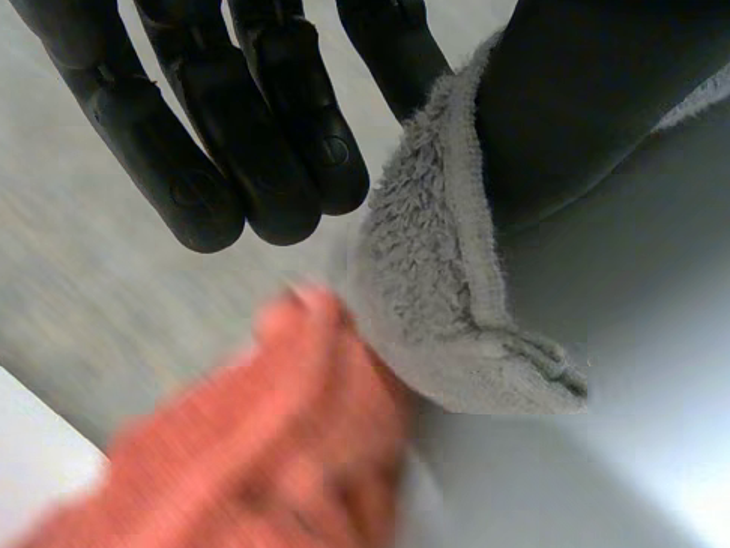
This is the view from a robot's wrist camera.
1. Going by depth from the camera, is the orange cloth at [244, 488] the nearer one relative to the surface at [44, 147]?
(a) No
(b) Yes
(b)
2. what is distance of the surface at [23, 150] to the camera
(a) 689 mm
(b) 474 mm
(b)
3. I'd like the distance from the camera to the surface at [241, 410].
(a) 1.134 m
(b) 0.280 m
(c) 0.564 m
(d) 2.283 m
(b)
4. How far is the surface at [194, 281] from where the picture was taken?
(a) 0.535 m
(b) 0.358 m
(a)
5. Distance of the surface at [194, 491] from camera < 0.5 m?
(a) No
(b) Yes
(b)
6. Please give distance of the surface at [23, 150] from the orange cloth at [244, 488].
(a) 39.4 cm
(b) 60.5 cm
(a)
